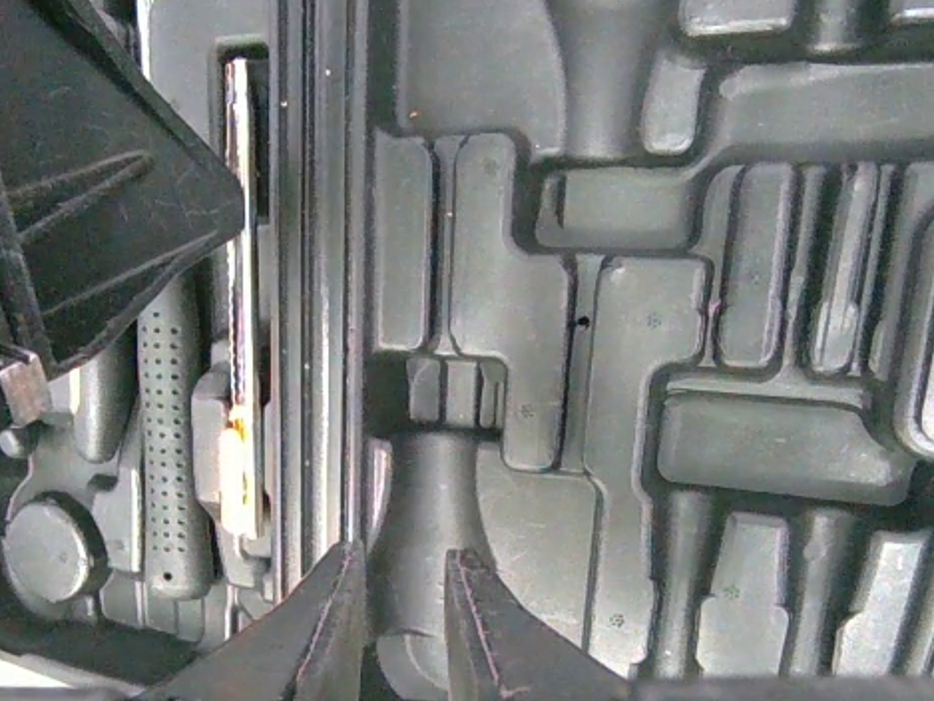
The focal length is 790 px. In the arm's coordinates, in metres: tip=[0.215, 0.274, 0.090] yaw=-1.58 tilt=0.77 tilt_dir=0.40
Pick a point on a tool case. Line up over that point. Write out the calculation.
Tool case: pixel (634, 315)
Going straight down, the gripper lands at: (491, 497)
Gap right in the picture: about 0.036 m
Gap up in the picture: about 0.046 m
Picture right, in the arm's axes = (cos(yaw), sin(yaw)) = (cos(-1.58), sin(-1.58)) = (-0.009, -1.000)
Picture up, in the arm's axes = (-sin(yaw), cos(yaw)) = (1.000, -0.009)
Move = gap right * picture right + gap up * picture up = 0.036 * (-0.009, -1.000) + 0.046 * (1.000, -0.009) = (0.046, -0.036) m
New position = tip + move = (0.215, 0.274) + (0.046, -0.036) = (0.261, 0.238) m
Length of the move = sqrt(0.046^2 + (-0.036)^2) = 0.058 m
Lined up already (within 0.02 m)? 0.058 >= 0.02, so no
